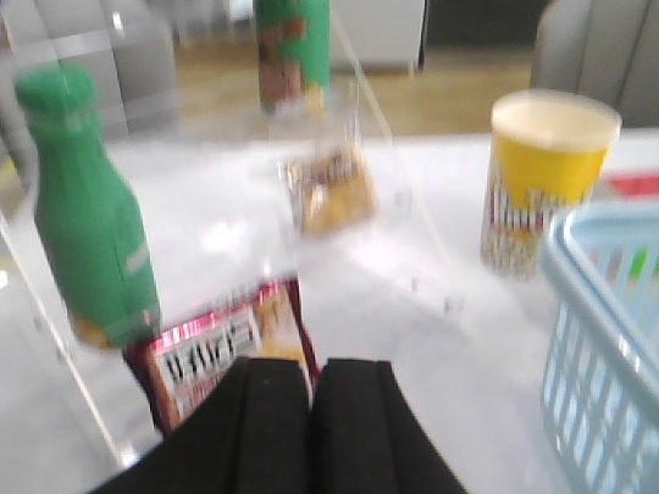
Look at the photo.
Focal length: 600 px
**Question:** Versus the basket located at [609, 320], is the green bottle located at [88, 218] further right or further left in the image?
**Answer:** left

**Question:** Would a robot that picked up the popcorn cup and carried it to the green bottle need to move it farther from the camera or closer to the camera?
**Answer:** closer

**Question:** To be horizontally centred in the wrist-camera photo, does the popcorn cup need to move right or left?
**Answer:** left

**Question:** Quick one: is the basket located at [609, 320] farther from the lens than the popcorn cup, or closer?
**Answer:** closer

**Question:** To place the basket located at [609, 320] at the green bottle, would a person move it down or up in the picture?
**Answer:** up

